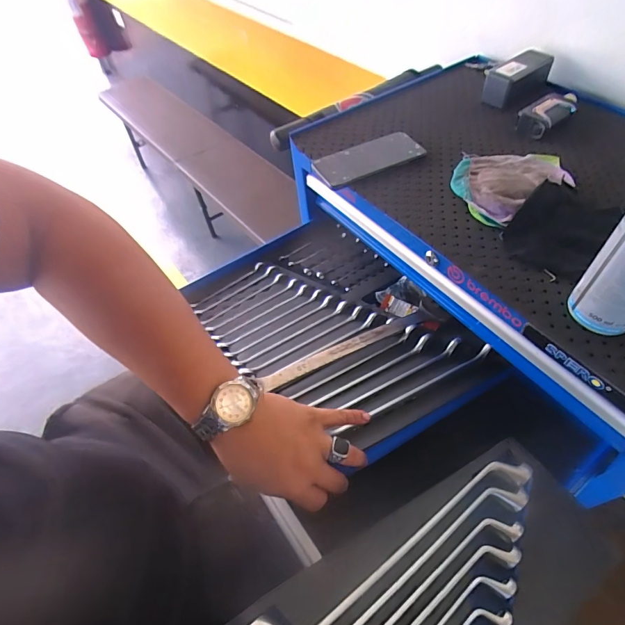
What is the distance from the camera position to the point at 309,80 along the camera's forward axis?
1454mm

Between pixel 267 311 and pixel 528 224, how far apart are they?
0.400 meters

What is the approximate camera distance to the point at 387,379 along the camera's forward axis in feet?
1.642

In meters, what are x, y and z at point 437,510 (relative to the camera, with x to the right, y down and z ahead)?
(0.121, 0.192, 0.359)

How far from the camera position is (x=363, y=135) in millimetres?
637

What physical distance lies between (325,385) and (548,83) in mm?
644

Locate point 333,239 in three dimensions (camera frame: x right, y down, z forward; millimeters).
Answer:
(42, -138, 744)

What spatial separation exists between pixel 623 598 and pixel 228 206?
5.621 feet

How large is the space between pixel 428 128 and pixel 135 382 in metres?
0.615

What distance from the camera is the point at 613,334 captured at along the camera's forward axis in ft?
1.211

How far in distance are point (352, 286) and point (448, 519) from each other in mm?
402

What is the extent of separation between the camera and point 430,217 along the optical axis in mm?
505

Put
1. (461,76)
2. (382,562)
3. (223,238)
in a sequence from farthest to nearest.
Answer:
(223,238) > (461,76) > (382,562)

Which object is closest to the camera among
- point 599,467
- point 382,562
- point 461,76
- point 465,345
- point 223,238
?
point 382,562

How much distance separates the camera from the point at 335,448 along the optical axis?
1.176 feet

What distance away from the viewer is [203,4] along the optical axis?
6.696 ft

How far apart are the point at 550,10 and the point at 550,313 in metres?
0.991

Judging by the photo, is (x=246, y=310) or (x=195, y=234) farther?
(x=195, y=234)

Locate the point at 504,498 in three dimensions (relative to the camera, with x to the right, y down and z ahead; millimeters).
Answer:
(193, 187, 369)

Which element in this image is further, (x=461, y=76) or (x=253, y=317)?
(x=461, y=76)

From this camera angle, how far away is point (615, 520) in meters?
1.031

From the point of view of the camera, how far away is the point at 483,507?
0.363 m

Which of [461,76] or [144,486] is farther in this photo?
[461,76]
